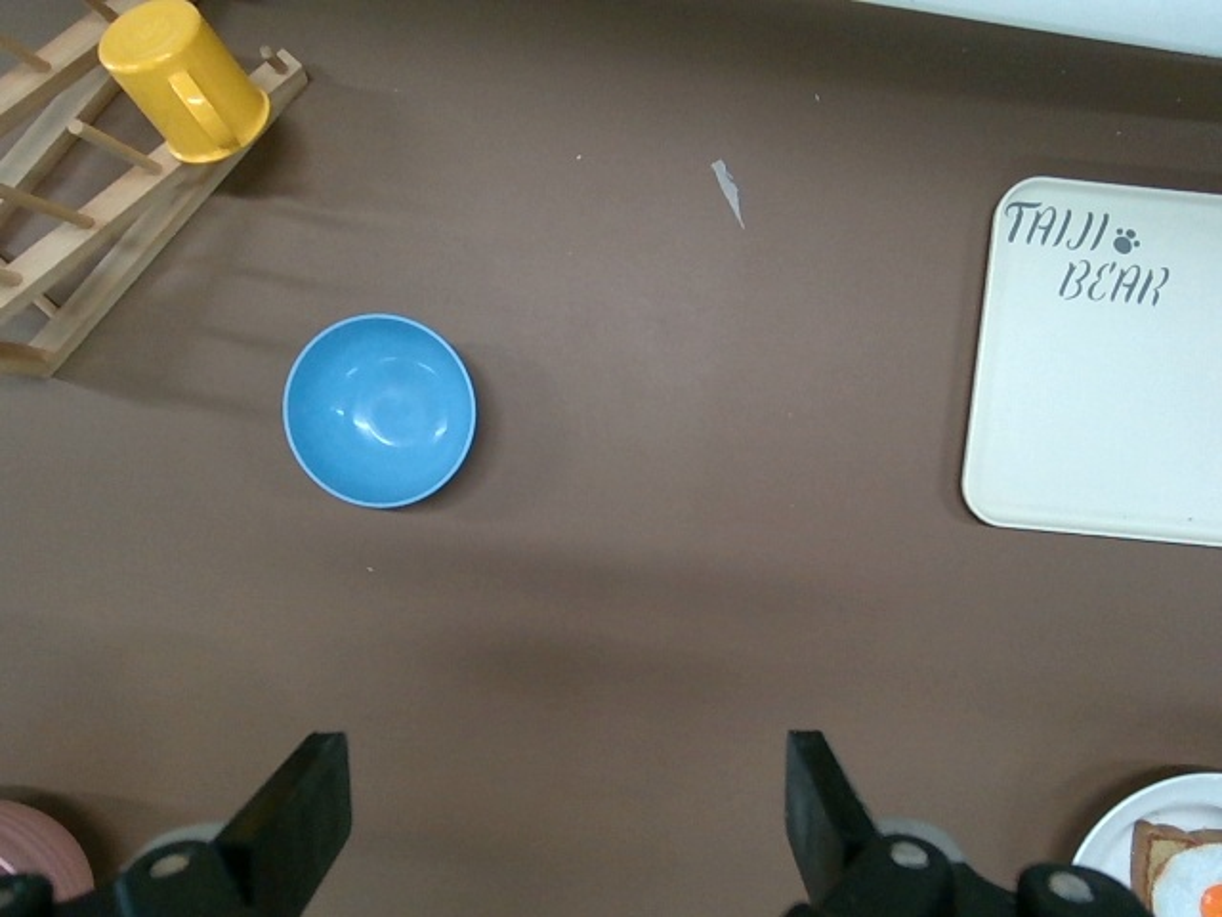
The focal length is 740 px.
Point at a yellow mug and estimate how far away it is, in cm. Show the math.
Pixel: (167, 58)
Opposite edges: (144, 111), (225, 47)
Apparent size = √((225 - 144)² + (111 - 47)²) = 103 px
Actual size ≈ 6.5 cm
Depth = focal length × actual size / apparent size = 740 × 6.5 / 103 = 46.7 cm
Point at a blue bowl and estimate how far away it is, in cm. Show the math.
Pixel: (379, 396)
Opposite edges: (283, 411), (474, 411)
Apparent size = 474 - 283 = 191 px
Actual size ≈ 13.4 cm
Depth = focal length × actual size / apparent size = 740 × 13.4 / 191 = 51.9 cm
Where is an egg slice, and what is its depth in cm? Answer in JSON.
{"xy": [1190, 879], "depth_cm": 55.9}
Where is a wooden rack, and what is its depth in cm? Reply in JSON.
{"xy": [58, 86], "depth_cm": 51.4}
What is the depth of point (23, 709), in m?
0.58
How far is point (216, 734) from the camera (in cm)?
57.9
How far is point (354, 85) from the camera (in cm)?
55.0
